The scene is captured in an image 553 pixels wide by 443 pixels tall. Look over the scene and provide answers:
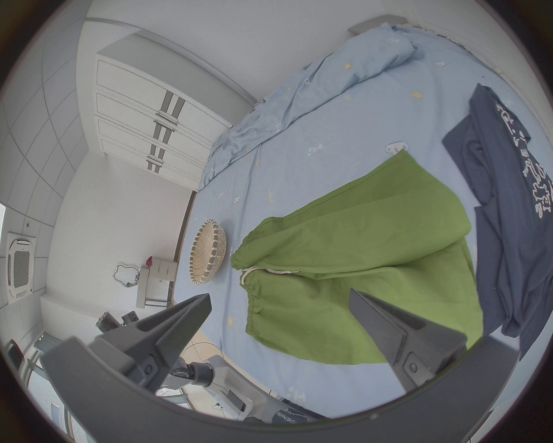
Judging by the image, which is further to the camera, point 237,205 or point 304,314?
point 237,205

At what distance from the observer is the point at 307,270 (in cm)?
25.3

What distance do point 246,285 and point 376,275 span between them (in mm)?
315

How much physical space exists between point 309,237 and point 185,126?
1.562 metres

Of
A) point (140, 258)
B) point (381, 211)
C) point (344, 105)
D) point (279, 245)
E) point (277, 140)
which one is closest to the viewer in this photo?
point (381, 211)

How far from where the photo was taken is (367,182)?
27.1 cm

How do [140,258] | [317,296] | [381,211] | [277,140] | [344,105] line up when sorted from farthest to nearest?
[140,258]
[277,140]
[344,105]
[317,296]
[381,211]

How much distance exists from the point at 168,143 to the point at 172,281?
8.284 feet

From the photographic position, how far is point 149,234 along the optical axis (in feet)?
7.969

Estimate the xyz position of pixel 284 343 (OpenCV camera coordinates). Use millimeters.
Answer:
(18, 255, 261)

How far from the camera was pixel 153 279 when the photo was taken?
233.3 cm

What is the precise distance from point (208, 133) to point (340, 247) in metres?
1.537

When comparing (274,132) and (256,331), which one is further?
(274,132)

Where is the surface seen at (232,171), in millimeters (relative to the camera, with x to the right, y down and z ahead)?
(-245, -286, 808)

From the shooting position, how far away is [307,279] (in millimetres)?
273

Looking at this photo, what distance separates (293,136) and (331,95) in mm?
211

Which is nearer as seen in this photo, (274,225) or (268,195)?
(274,225)

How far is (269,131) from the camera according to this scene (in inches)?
24.24

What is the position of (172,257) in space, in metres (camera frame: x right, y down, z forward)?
(-2.200, 0.768, 2.759)

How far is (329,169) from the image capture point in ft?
1.161

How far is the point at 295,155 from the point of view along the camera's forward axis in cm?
46.6

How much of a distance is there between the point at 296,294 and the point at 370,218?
19.0cm

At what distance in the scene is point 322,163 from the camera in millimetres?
376
